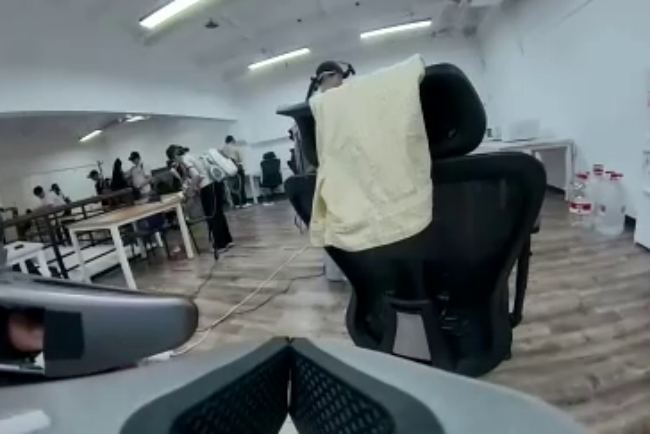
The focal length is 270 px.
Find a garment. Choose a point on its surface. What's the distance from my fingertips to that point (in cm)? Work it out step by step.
Where the fingertips would meet: at (279, 333), depth ≈ 10.7 cm
Garment: at (375, 184), depth ≈ 28.5 cm
Ahead = object depth - fingertip depth = 28.5 - 10.7 = 17.8 cm
Right of the fingertips ≈ 9.4 cm
Down from the fingertips ≈ -7.7 cm
Distance = sqrt(ahead^2 + right^2 + down^2) = sqrt(17.8^2 + 9.4^2 + (-7.7)^2) = 21.6 cm
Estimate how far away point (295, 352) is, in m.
0.094
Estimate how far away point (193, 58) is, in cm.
449.4
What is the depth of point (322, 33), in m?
4.418
